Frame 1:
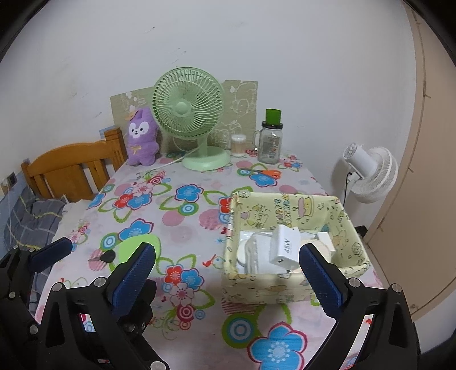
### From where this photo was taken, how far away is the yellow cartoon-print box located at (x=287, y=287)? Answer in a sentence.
The range from the camera to the yellow cartoon-print box located at (x=287, y=287) is 17.1 cm.

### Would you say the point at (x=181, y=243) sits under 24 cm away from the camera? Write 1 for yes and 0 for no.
0

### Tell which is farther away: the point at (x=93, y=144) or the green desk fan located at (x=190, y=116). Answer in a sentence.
Of the point at (x=93, y=144) and the green desk fan located at (x=190, y=116), the one with the larger depth is the point at (x=93, y=144).

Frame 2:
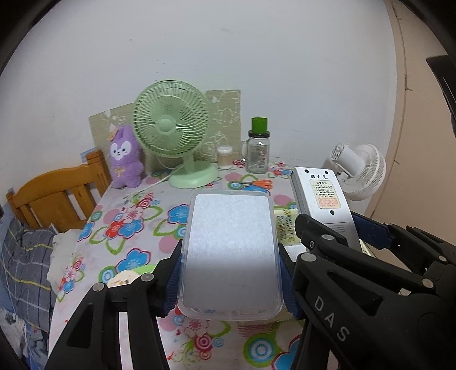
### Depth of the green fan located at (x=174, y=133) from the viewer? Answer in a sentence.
The estimated depth of the green fan located at (x=174, y=133) from the camera is 39.2 cm.

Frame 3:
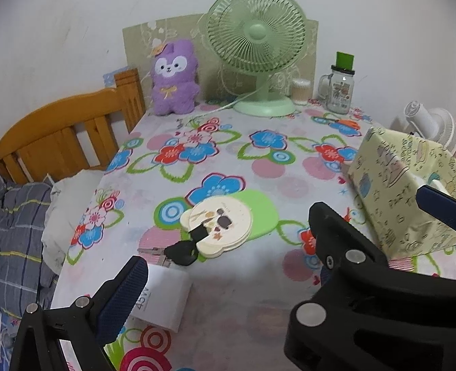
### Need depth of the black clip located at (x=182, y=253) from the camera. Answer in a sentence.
Measured from the camera, the black clip located at (x=182, y=253) is 20.9 cm away.

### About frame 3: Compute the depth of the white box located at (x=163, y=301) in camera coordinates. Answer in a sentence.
The range from the camera to the white box located at (x=163, y=301) is 15.0 cm.

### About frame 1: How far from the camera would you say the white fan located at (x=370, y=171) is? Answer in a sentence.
The estimated depth of the white fan located at (x=370, y=171) from the camera is 56.9 cm.

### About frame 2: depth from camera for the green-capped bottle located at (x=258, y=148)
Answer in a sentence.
Relative to the camera, the green-capped bottle located at (x=258, y=148) sits at a depth of 54.4 cm.

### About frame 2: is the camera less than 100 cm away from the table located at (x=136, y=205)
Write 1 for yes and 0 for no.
1

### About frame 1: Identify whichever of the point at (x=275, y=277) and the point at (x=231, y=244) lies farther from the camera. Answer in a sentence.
Between the point at (x=275, y=277) and the point at (x=231, y=244), the object deeper in the scene is the point at (x=231, y=244).

